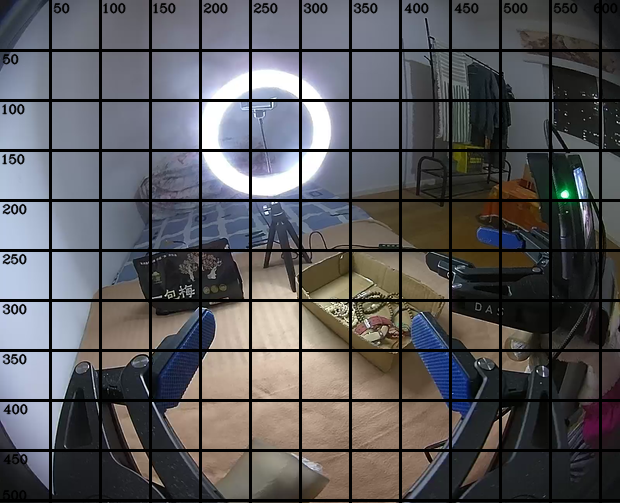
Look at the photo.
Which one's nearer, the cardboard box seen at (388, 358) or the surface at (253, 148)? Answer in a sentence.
The cardboard box seen at (388, 358) is nearer the lens.
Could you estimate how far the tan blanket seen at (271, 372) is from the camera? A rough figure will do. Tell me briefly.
Somewhere near 0.35 metres.
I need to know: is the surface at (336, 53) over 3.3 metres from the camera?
No
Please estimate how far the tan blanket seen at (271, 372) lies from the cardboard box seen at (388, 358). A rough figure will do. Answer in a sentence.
That's roughly 0.19 metres.
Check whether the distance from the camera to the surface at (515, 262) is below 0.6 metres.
No
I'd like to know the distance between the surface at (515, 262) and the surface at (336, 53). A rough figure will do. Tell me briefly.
Somewhere around 1.94 metres.
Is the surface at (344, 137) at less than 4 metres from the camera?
Yes
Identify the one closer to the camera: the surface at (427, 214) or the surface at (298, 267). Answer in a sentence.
Pretty sure it's the surface at (298, 267).
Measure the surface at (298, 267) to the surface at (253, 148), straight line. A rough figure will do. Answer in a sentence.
That's roughly 0.79 metres.
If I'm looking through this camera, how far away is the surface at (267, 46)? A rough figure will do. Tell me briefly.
Approximately 1.23 metres.
